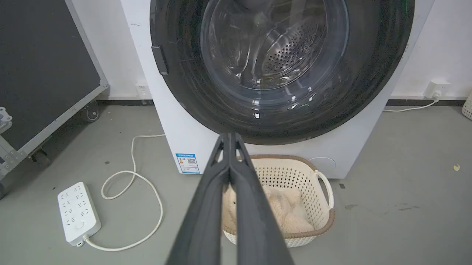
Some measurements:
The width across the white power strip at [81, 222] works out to 11 cm.
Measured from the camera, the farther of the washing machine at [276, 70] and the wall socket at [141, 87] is the wall socket.
